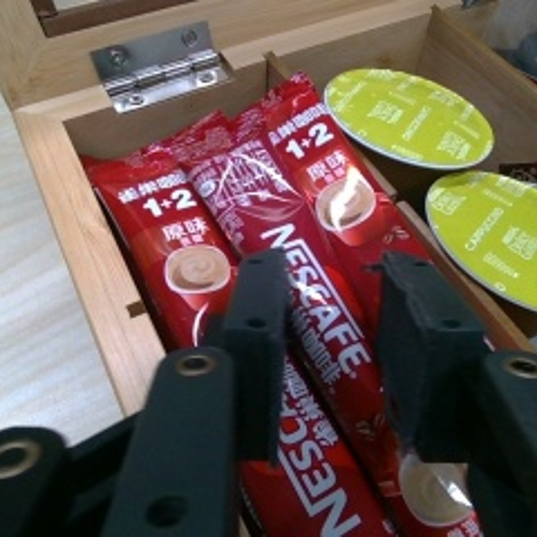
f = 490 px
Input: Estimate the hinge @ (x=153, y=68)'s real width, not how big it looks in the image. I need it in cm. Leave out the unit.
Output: 2.0
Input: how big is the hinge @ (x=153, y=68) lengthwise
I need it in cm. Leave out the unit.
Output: 3.7
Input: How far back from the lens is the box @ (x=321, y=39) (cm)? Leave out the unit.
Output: 16.5
